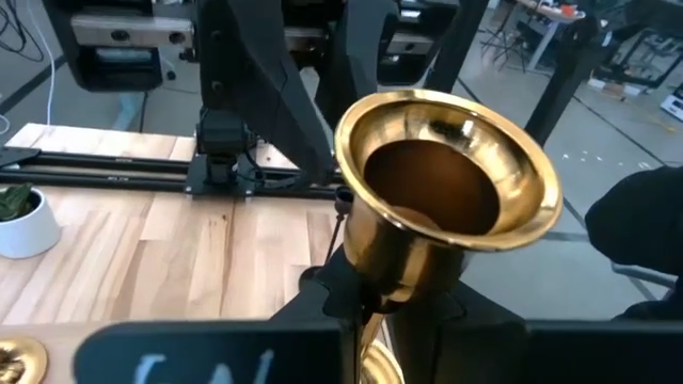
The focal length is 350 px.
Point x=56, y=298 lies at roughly 458 mm from the camera.
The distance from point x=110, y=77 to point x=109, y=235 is 489 mm.
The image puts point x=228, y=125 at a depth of 581 mm.
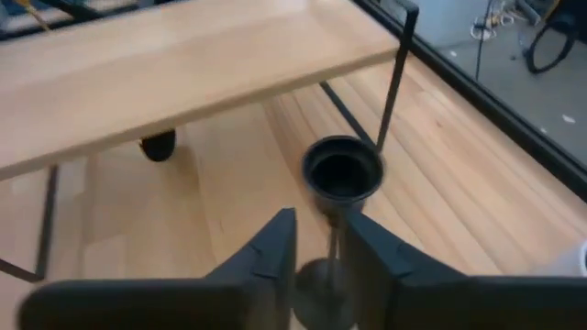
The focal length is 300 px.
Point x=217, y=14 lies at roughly 321 mm from the camera.
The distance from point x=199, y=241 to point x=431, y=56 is 429 mm.
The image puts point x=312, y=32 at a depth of 282 mm.
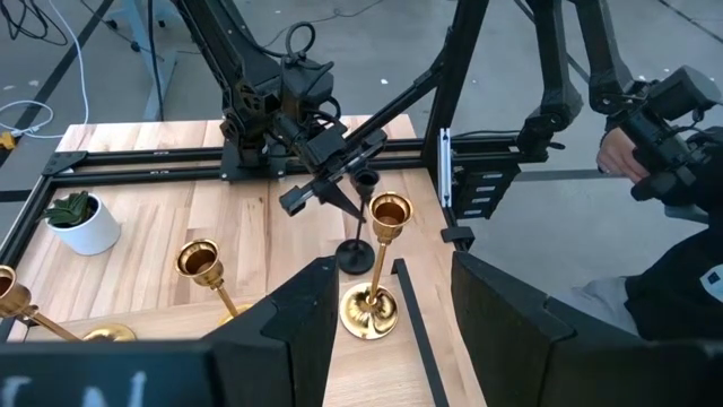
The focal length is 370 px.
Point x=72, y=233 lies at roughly 549 mm from the camera.
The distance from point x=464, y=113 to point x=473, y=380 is 2045 mm.
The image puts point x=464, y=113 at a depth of 2323 mm.
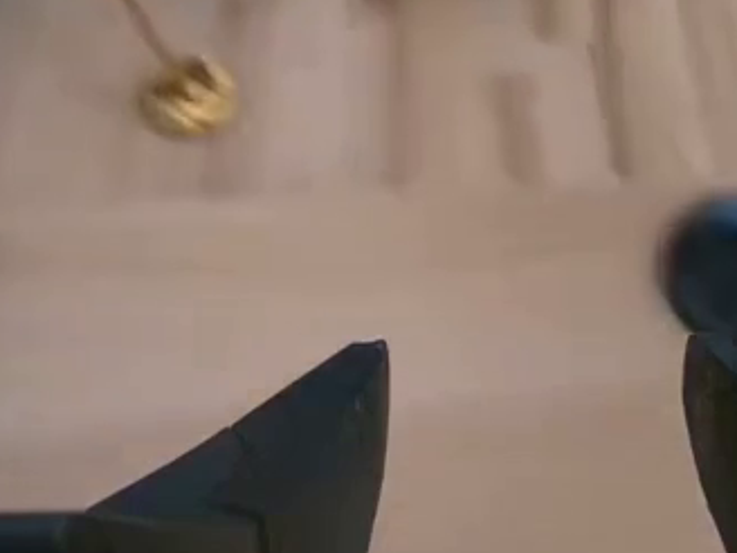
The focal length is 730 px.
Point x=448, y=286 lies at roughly 292 mm from the camera.
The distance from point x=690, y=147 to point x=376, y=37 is 237 mm.
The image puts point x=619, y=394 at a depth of 265 mm.
